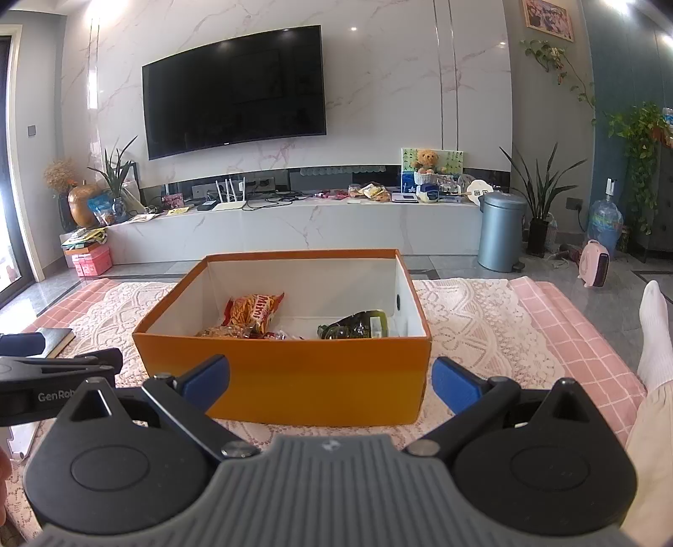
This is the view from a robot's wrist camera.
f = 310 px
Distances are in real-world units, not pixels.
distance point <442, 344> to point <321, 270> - 200 mm.
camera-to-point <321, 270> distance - 446 mm.
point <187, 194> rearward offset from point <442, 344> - 1507 mm.
